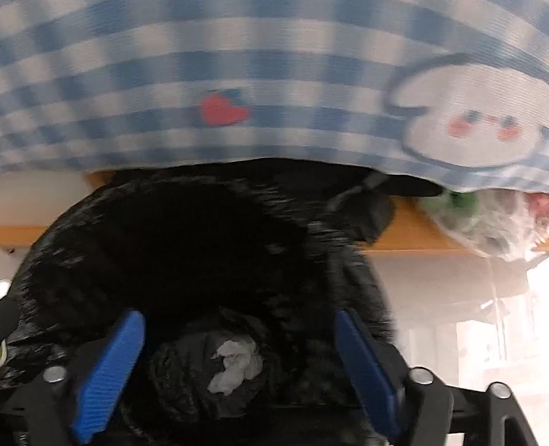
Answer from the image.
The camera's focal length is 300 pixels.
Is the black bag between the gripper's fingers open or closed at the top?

Open at the top

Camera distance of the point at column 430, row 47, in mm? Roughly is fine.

95 mm

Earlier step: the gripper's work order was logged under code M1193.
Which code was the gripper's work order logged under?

The work order was logged under code M1193.

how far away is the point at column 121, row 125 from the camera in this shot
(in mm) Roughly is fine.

131 mm

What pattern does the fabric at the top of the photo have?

It has a blue and white checked pattern.

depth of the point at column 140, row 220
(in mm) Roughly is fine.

223 mm

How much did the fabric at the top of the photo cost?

I can't tell what the fabric cost from a photo.

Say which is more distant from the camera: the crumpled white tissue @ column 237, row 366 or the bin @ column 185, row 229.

The crumpled white tissue

